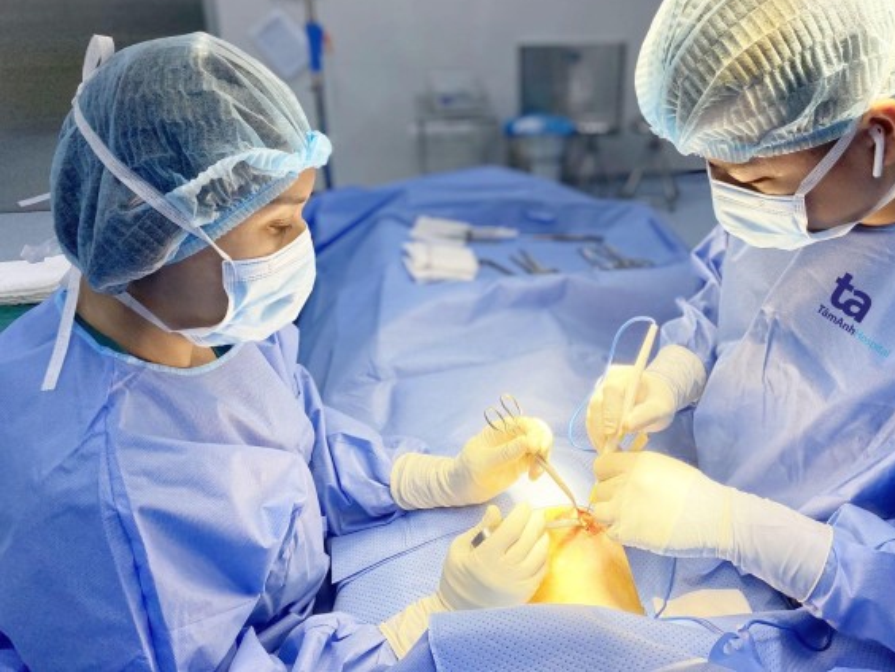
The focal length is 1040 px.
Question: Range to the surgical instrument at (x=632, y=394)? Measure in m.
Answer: 0.964

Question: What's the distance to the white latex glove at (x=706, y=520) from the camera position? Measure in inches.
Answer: 33.4

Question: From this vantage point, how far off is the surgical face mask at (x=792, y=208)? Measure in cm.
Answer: 84.2

